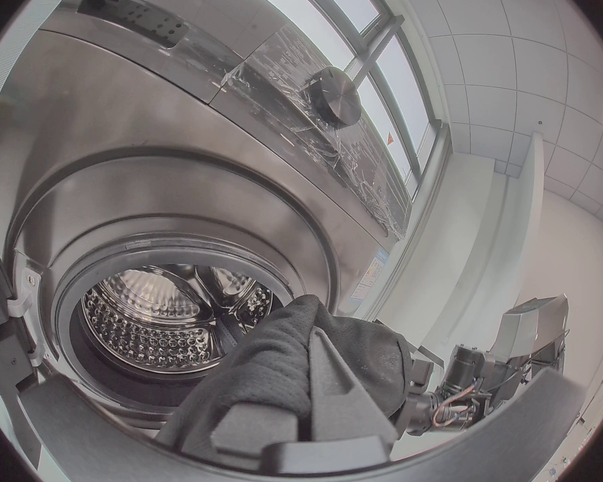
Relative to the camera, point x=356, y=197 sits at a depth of 21 centimeters.
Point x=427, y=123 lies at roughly 177 centimeters from the camera.
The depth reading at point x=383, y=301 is 207 centimeters.
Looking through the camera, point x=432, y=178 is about 178 centimeters away.
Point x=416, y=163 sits 182 centimeters from the camera.
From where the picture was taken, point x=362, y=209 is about 23 centimeters away.
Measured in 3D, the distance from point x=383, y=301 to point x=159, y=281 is 229 centimeters.
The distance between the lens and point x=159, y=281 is 38 centimeters.
